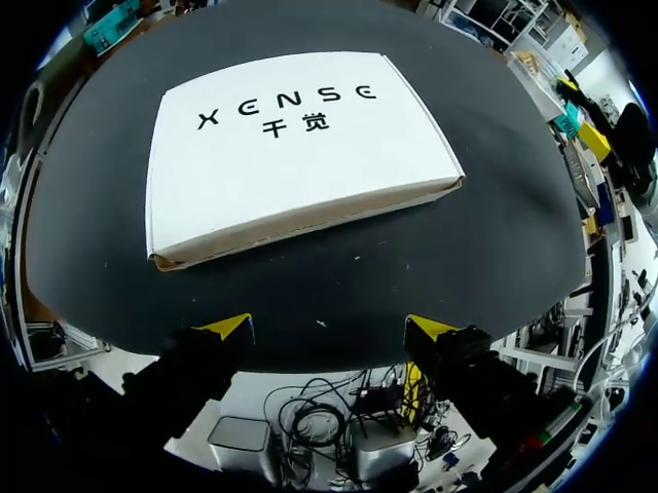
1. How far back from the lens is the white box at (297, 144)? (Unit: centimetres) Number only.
10.7
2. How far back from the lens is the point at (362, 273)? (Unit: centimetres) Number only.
14.0
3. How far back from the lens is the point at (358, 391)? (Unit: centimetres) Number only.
71.7
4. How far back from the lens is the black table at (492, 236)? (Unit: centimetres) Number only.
16.0
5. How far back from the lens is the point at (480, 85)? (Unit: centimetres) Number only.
21.7
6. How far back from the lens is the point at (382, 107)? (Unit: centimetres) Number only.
12.0
